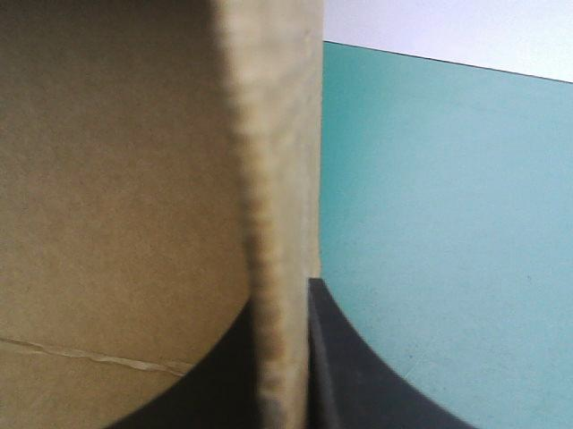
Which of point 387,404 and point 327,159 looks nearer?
point 387,404

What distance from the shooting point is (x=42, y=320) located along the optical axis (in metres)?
0.216

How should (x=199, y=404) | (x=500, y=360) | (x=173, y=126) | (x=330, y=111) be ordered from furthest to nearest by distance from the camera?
1. (x=330, y=111)
2. (x=500, y=360)
3. (x=173, y=126)
4. (x=199, y=404)

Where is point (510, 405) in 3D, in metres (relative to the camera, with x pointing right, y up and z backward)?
(0.164, -0.155, -0.326)

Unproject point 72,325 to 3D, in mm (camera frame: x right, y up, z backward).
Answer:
(-103, -64, -215)

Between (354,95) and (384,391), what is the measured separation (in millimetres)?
436

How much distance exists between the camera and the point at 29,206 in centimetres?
20.7

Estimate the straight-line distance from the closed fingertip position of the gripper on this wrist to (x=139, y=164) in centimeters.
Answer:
11.3

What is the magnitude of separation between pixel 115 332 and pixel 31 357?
0.046 metres

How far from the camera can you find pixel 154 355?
8.28 inches

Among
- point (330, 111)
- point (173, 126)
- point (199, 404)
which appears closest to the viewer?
point (199, 404)

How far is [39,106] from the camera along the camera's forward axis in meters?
0.199

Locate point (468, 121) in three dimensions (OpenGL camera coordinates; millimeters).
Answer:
(180, 71, -438)

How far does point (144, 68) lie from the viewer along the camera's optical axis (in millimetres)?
195

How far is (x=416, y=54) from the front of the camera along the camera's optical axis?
0.487 meters

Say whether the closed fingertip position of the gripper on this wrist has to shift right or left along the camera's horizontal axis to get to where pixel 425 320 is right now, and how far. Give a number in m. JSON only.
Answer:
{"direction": "right", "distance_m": 0.113}

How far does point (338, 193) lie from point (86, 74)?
0.275 m

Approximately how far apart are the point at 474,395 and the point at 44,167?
0.326m

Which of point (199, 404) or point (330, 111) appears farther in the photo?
point (330, 111)

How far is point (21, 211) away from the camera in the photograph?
207 millimetres

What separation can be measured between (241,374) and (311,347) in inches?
0.68

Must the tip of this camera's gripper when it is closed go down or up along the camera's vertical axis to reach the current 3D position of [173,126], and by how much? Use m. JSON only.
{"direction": "up", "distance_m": 0.062}

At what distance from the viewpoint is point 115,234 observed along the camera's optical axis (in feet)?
0.675

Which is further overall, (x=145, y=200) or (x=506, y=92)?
(x=506, y=92)

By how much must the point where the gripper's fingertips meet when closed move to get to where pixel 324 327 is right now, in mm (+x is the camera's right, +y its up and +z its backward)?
(7, 4, 31)

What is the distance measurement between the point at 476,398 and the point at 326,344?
30.6cm

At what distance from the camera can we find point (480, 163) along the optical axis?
0.415 metres
